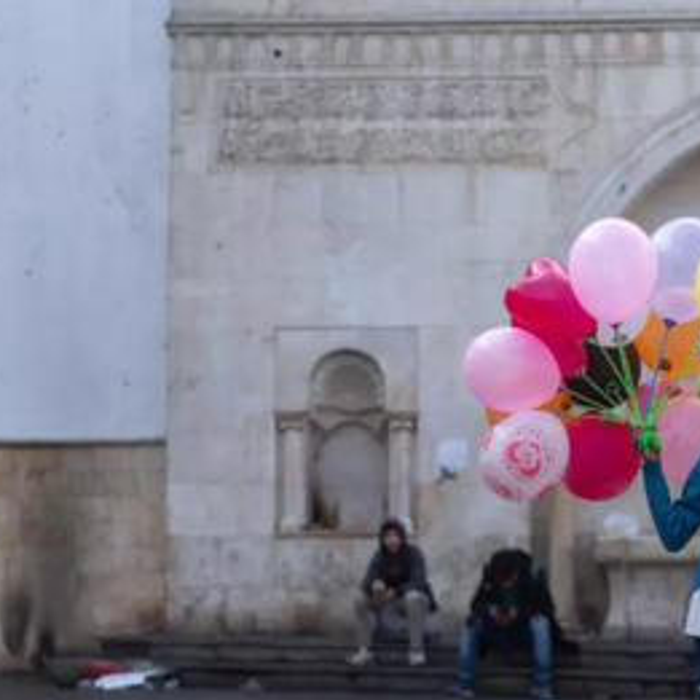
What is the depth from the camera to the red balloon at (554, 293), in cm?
662.5
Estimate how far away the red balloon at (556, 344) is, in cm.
659.4
